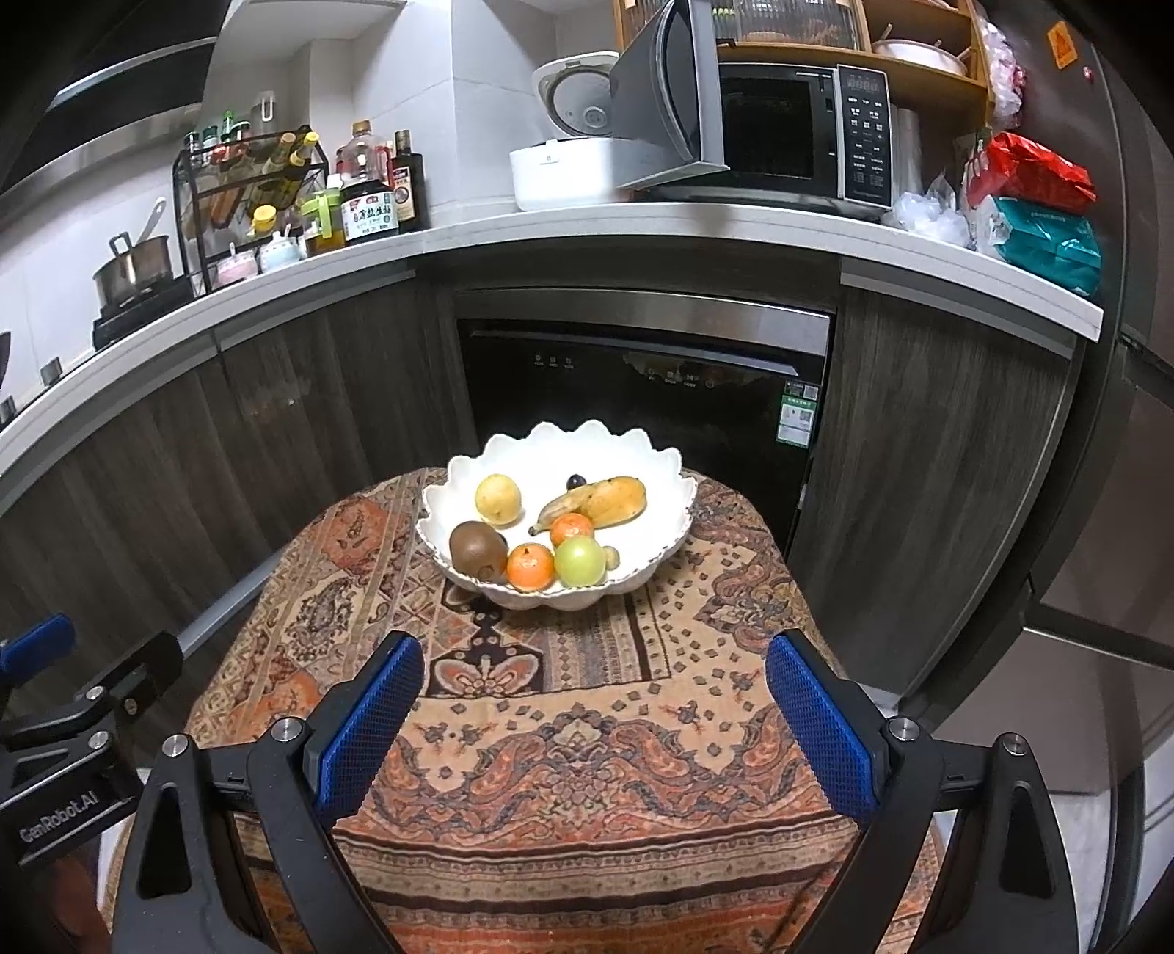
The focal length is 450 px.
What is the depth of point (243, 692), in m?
0.322
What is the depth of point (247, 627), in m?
0.393
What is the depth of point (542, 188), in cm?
73.9
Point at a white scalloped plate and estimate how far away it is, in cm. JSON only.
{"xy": [540, 461], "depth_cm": 56.3}
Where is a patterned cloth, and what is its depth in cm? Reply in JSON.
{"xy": [596, 780], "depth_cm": 27.9}
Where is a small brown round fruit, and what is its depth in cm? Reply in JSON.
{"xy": [478, 551], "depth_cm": 40.2}
